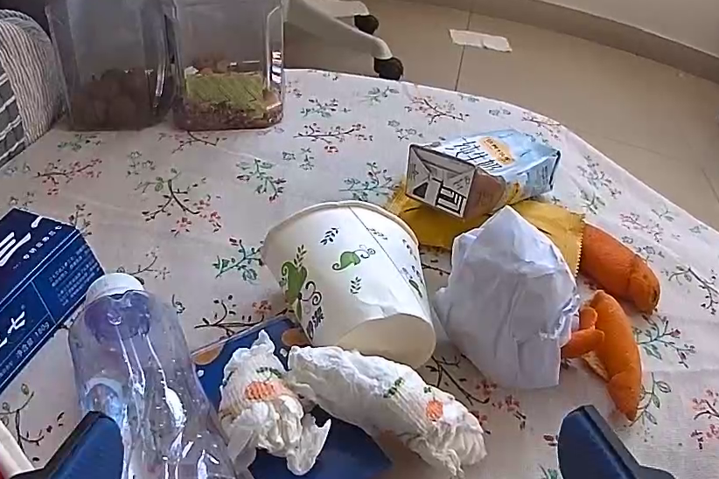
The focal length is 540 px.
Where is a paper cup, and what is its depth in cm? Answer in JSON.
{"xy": [344, 262], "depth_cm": 24.8}
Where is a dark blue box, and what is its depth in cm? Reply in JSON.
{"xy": [18, 282], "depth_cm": 23.8}
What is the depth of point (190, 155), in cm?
39.6
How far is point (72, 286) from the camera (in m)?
0.271
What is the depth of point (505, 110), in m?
0.483
